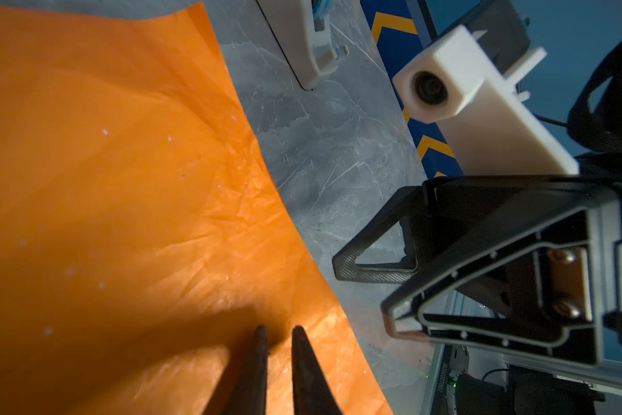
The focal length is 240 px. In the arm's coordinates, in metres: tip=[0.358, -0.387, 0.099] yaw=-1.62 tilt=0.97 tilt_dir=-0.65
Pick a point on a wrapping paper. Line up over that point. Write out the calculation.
Wrapping paper: at (128, 248)
Spot straight below the gripper: (282, 339)
Gap right in the image ≈ -0.057 m
Gap up in the image ≈ 0.031 m
Image right, in the arm's axes = (cos(yaw), sin(yaw)) = (cos(-1.62), sin(-1.62)) = (-0.049, -0.999)
Image up, in the arm's axes = (-sin(yaw), cos(yaw)) = (0.999, -0.049)
Move = gap right × image right + gap up × image up = -0.057 × (-0.049, -0.999) + 0.031 × (0.999, -0.049) = (0.034, 0.055) m
Goal = tip + move = (0.358, -0.387) + (0.034, 0.055) = (0.392, -0.332) m
Length of the move = √(0.034² + 0.055²) = 0.065 m
Already lined up (within 0.02 m)? 0.065 ≥ 0.02, so no
